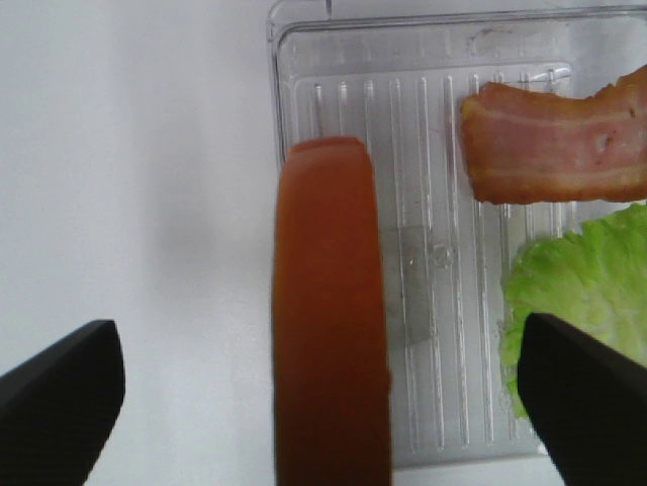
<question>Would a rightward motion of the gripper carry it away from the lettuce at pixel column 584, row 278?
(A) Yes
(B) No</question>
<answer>(B) No</answer>
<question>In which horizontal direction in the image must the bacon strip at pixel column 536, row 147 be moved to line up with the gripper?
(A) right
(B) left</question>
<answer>(B) left</answer>
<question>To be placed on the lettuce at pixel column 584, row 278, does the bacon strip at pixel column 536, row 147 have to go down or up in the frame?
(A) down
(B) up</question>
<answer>(A) down</answer>
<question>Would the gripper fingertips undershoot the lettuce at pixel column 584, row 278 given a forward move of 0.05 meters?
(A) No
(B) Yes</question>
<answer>(B) Yes</answer>
